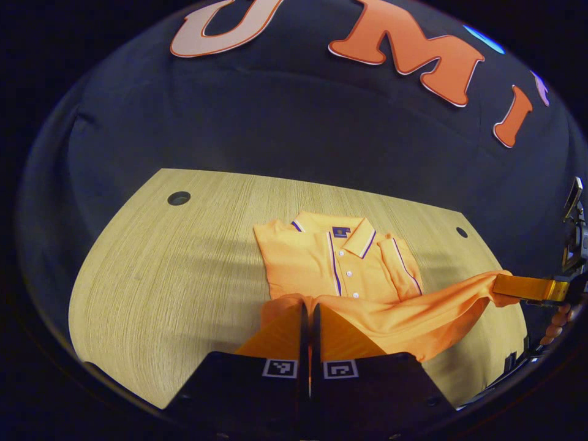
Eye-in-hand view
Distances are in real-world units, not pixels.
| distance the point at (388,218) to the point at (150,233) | 0.56 m |
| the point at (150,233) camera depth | 0.31 m |
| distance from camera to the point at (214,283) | 0.26 m |
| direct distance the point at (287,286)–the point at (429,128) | 0.54 m |
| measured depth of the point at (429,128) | 0.37 m |
